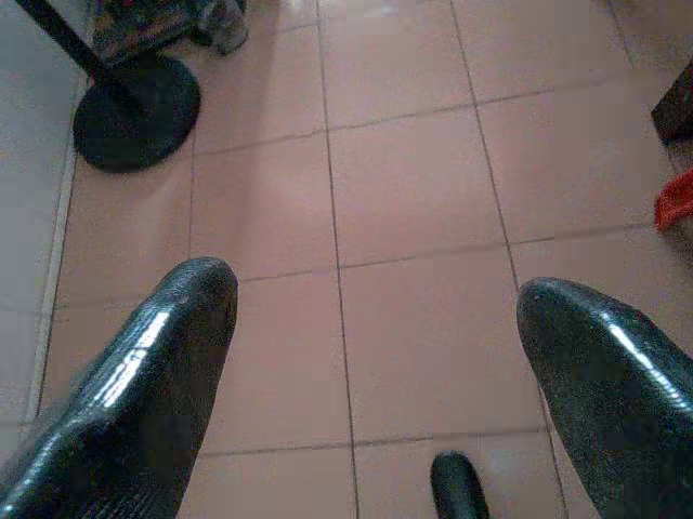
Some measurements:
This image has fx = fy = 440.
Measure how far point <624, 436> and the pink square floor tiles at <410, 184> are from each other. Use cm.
78.3
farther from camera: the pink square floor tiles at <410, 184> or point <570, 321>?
pink square floor tiles at <410, 184>
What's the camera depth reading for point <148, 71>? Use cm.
98.4
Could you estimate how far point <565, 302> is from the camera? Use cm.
8.4
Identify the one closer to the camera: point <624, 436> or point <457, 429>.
point <624, 436>
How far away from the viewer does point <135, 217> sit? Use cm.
90.7
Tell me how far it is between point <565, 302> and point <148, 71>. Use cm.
111.5
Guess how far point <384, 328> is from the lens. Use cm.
75.2
